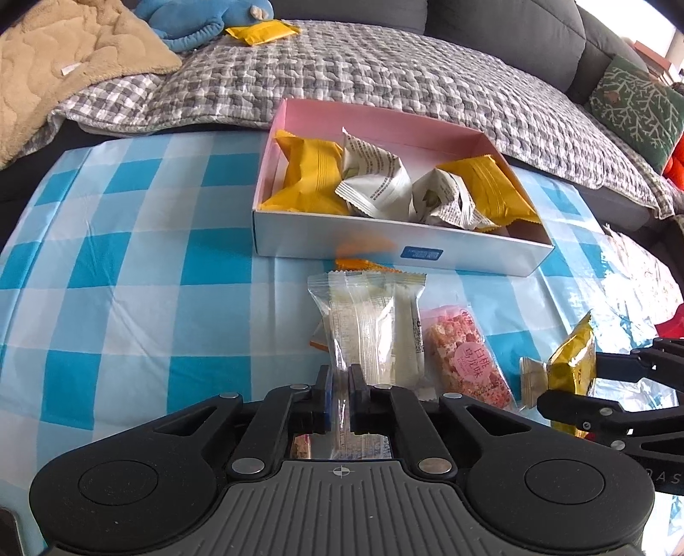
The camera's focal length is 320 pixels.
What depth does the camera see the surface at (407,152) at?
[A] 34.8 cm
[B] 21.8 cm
A
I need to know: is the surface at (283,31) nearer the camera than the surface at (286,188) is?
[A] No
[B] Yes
A
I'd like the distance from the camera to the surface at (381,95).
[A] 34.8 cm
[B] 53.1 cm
A
